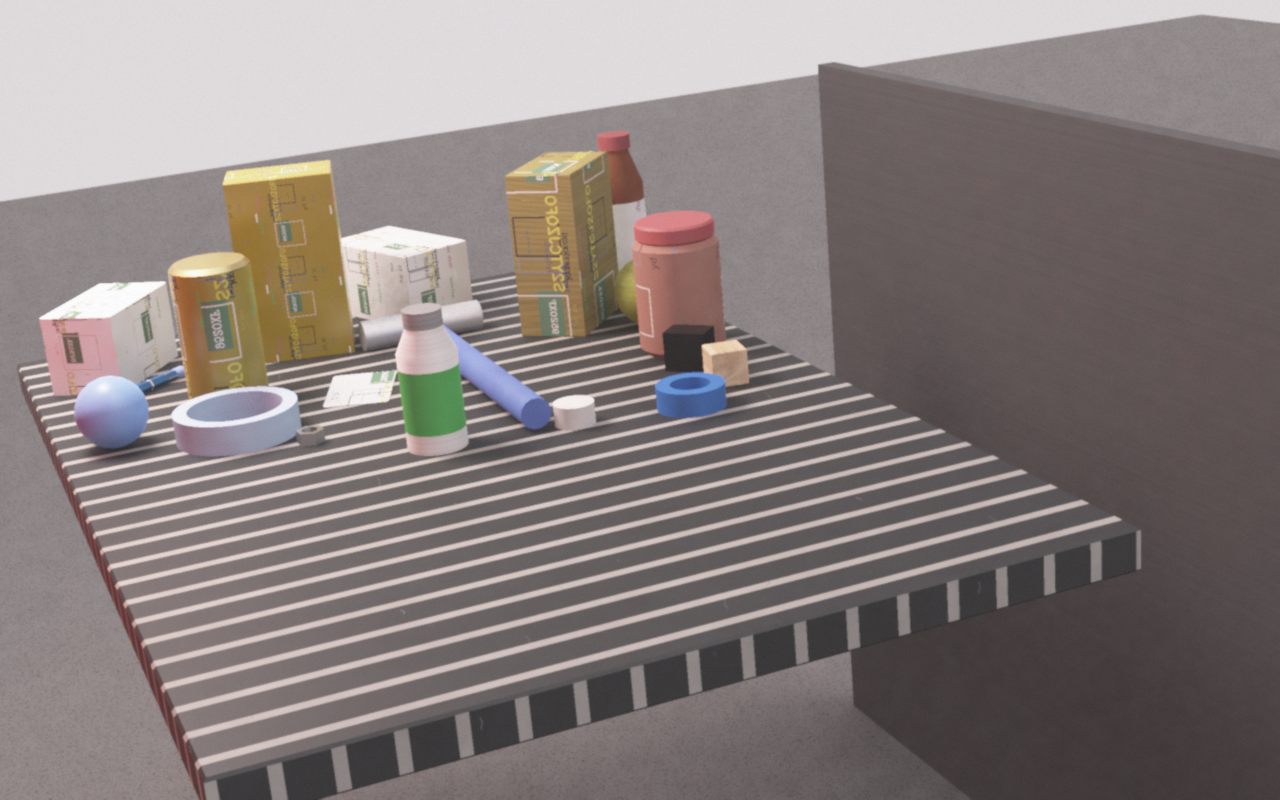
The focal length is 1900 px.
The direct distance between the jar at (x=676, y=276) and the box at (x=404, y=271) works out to 1.0 ft.
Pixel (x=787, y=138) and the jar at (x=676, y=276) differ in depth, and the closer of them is the jar at (x=676, y=276).
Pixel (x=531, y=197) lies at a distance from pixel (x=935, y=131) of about 1.4 ft.
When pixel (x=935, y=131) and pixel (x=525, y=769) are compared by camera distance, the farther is pixel (x=525, y=769).
